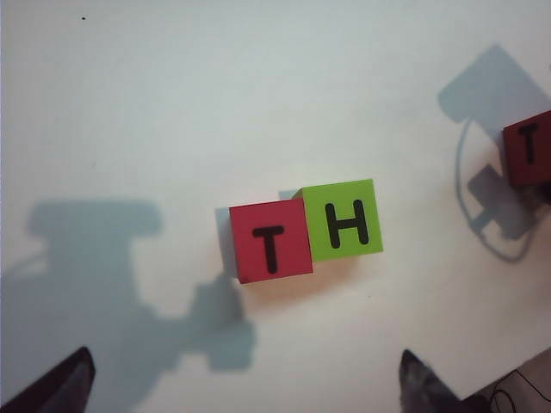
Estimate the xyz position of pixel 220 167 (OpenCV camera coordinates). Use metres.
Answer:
(-0.049, -0.032, 0.309)

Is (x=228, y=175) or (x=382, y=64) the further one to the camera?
(x=382, y=64)

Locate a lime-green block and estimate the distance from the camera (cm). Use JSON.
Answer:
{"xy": [342, 220], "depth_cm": 26.5}

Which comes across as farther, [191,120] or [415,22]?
[415,22]

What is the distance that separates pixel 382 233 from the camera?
0.318 meters

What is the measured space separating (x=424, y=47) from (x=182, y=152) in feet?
0.740

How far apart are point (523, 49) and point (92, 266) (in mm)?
407

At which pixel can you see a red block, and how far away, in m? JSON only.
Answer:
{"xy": [271, 241], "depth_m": 0.254}

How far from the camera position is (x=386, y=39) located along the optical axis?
0.337 m

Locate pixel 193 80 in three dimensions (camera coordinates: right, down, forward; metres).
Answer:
(-0.072, -0.102, 0.314)

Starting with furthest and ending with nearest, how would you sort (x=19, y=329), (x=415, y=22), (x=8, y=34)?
(x=415, y=22) → (x=8, y=34) → (x=19, y=329)

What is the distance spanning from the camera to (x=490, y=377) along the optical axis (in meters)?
0.314

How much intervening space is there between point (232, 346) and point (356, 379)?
99mm

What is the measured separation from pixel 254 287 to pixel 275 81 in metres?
0.168

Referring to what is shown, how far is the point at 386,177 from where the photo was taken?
12.75 inches

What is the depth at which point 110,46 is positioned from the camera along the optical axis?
30.9 cm

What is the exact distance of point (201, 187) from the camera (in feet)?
1.001

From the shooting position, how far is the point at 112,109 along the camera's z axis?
0.997 feet

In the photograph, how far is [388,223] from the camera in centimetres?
32.0
